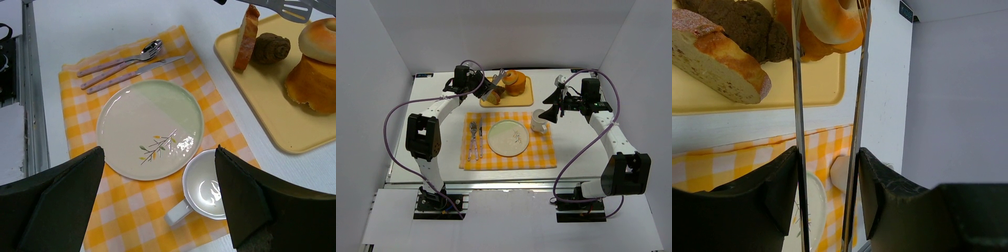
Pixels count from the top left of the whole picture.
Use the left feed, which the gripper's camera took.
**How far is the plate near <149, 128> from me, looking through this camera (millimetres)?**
402 millimetres

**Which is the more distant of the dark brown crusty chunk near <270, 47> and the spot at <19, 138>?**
the spot at <19, 138>

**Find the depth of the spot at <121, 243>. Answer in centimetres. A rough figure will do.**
32 centimetres

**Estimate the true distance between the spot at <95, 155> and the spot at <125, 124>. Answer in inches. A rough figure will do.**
11 inches

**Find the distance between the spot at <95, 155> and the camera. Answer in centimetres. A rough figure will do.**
13 centimetres

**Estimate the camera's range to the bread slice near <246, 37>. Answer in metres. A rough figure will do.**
0.38 metres

